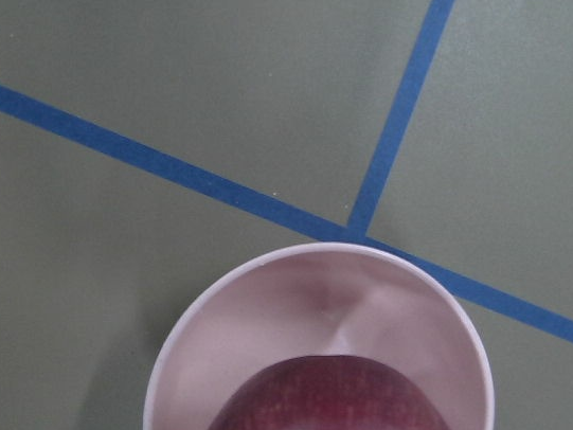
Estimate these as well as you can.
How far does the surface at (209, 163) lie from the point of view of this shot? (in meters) ~0.215 m
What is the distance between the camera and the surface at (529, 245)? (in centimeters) ~23.3 cm
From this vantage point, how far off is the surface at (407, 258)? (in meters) ~0.227 m
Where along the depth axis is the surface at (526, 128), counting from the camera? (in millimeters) ~230 mm
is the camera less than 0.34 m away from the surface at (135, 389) Yes
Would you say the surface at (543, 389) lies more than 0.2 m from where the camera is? Yes
